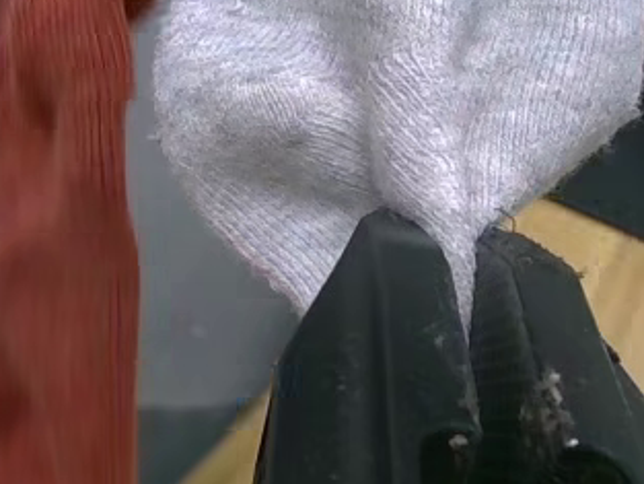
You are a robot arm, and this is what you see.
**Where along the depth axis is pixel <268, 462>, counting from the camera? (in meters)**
Maybe 0.068 meters.

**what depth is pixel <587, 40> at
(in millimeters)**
About 105 millimeters.

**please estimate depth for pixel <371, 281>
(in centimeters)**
About 7.4 centimeters.

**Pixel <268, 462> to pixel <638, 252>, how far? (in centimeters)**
The distance is about 50.0 centimeters.

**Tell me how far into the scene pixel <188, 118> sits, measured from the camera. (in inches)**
The camera is 4.3 inches from pixel <188, 118>.

